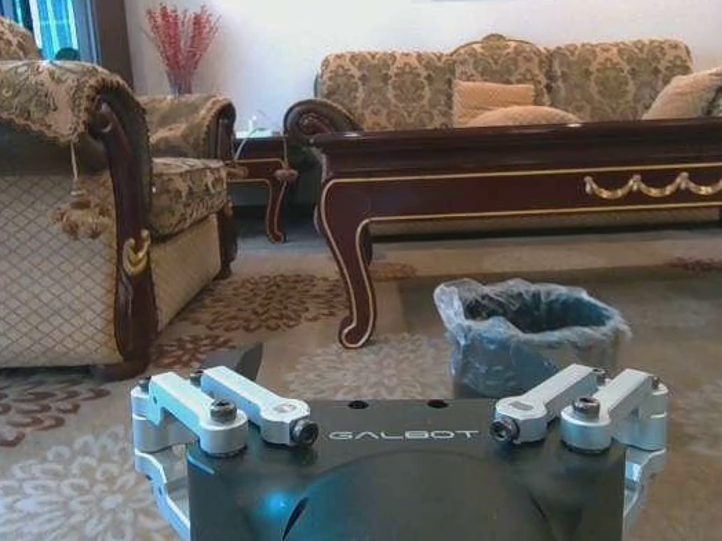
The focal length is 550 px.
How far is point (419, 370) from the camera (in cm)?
117.3
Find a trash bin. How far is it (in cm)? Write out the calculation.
Pixel: (516, 331)
Endpoints: (448, 338), (628, 338)
Size in pixels = 628 − 448 = 180 px
Actual size ≈ 22.1 cm
Depth = focal length × actual size ÷ size in pixels = 550 × 22.1 ÷ 180 = 67.5 cm
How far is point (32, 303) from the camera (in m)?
1.11
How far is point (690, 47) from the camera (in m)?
3.24
